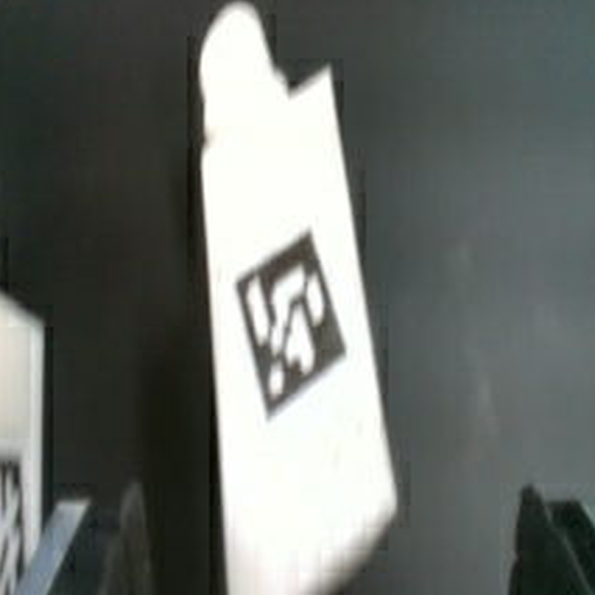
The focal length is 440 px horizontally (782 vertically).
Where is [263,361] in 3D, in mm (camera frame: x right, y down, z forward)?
(-7, 7, 90)

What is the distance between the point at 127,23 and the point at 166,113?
27 mm

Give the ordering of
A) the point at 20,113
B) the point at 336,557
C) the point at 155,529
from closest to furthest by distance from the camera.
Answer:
the point at 336,557
the point at 155,529
the point at 20,113

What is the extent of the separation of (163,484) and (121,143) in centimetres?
6.6

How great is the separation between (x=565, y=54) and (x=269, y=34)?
113 millimetres

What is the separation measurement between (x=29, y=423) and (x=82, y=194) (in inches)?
1.84

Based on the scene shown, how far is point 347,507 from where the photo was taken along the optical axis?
8.3 cm

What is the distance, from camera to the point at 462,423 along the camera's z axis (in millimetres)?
129

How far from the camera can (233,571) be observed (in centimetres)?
8.1

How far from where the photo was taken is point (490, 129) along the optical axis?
0.157 m

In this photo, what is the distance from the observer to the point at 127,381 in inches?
4.97

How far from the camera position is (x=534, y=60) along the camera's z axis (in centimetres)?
16.6

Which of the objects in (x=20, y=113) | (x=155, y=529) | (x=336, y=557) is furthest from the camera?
(x=20, y=113)

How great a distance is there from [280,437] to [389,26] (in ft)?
0.375

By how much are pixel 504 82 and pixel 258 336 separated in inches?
4.76

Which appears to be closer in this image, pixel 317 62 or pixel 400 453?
pixel 400 453

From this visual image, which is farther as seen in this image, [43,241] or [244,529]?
[43,241]

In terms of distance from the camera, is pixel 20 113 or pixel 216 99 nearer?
pixel 216 99

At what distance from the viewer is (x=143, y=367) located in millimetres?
128

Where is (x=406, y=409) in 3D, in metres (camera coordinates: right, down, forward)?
(0.032, 0.019, 0.129)

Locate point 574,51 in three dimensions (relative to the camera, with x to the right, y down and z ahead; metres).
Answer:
(0.106, -0.053, 0.168)

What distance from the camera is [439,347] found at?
0.135 m

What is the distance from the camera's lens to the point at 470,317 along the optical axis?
0.138 meters
